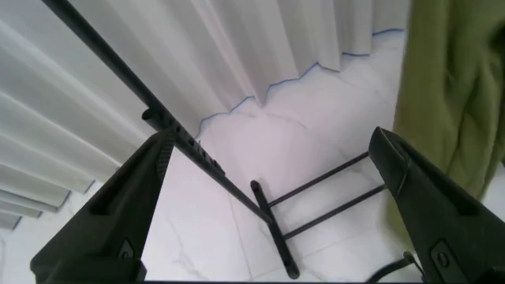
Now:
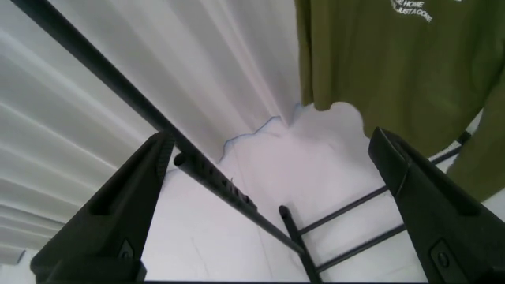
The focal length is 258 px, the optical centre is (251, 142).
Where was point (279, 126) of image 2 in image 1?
[253, 106]
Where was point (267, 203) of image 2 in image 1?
[240, 178]
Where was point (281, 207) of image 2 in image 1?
[252, 182]
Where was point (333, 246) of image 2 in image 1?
[299, 216]
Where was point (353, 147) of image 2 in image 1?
[322, 126]
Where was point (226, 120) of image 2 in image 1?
[201, 98]
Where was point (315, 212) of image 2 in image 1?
[284, 186]
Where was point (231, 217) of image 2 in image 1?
[205, 192]
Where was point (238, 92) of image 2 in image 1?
[213, 71]
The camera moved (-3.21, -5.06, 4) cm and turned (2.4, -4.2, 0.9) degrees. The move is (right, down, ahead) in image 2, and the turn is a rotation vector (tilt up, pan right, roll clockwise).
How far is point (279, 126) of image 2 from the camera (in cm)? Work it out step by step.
In image 1: (253, 106)
Lens distortion: small
Without the rotation = (253, 106) rotated by (-2.4, 4.2, -0.9) degrees = (271, 117)
Disparity in y = 117 - 126 = -9 px, too small to triangulate
Depth ~ 132.5 cm
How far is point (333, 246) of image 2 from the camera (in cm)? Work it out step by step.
In image 1: (299, 216)
Lens distortion: small
Without the rotation = (299, 216) rotated by (-2.4, 4.2, -0.9) degrees = (321, 228)
Disparity in y = 228 - 246 = -18 px
Pixels from centre = 228 - 142 = 86 px
Depth = (focal length * move down - pixels from centre * move ahead) / disparity = (258 * (-5.06) - 86 * 4) / (-18) = (-1305.48 - 344) / (-18) = -1649.48 / (-18) = 91.6 cm
